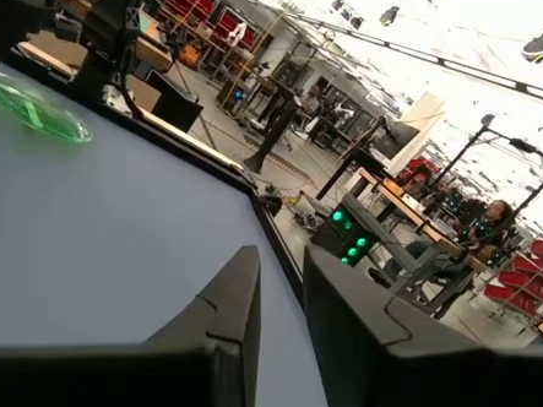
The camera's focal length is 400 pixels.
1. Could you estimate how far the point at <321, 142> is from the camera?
around 17.5 ft
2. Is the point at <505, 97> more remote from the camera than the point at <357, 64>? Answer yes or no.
no
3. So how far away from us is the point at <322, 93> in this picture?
around 17.4 ft
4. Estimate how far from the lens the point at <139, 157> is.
around 2.2 ft
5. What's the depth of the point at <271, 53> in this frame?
around 17.3 ft
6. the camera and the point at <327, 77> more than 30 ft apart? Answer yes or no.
no
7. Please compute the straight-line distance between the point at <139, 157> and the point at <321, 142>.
around 15.8 ft
